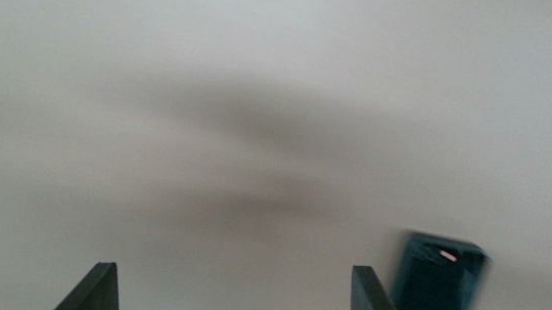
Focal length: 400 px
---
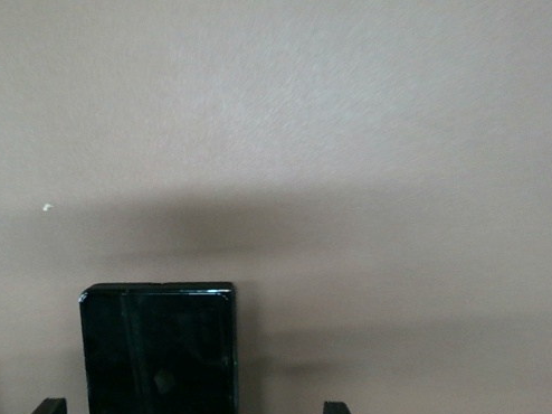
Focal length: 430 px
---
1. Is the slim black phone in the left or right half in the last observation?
Left
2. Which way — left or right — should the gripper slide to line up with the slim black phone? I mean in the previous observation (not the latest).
Right
